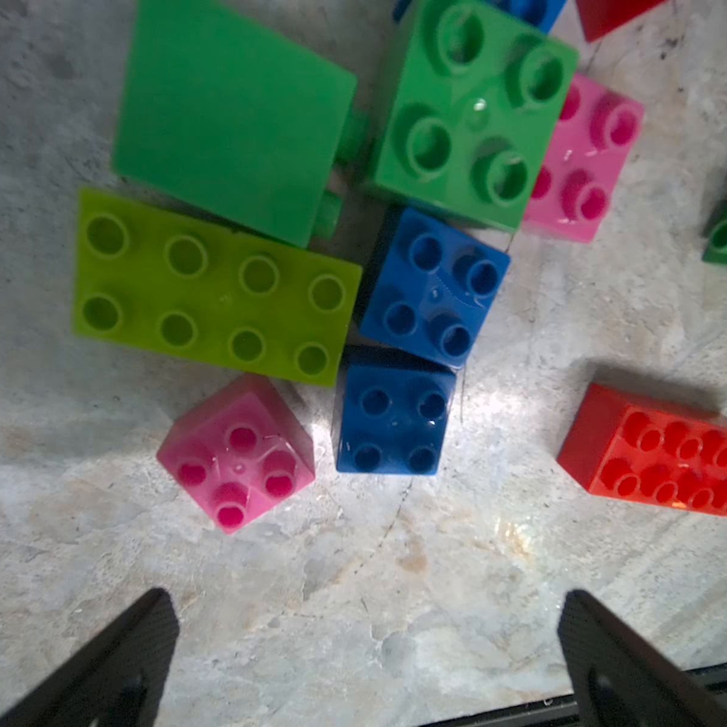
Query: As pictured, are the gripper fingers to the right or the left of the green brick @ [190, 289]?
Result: Right.
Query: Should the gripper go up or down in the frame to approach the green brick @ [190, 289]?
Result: Up.
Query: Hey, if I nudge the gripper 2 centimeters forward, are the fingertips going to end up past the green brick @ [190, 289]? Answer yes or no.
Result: No.
